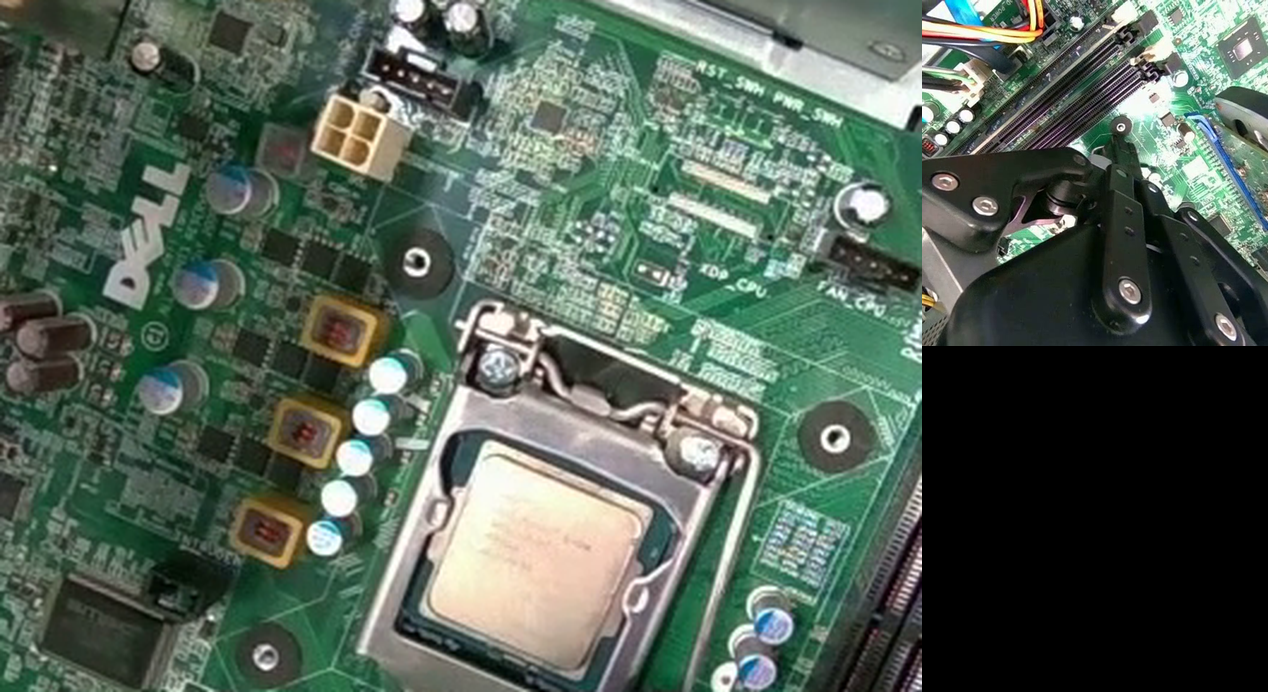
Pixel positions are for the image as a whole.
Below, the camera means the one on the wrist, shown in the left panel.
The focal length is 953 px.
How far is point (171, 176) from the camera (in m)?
0.162
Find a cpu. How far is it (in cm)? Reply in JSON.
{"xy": [534, 551], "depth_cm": 15.7}
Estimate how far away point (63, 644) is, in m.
0.169
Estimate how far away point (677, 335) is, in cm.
15.8
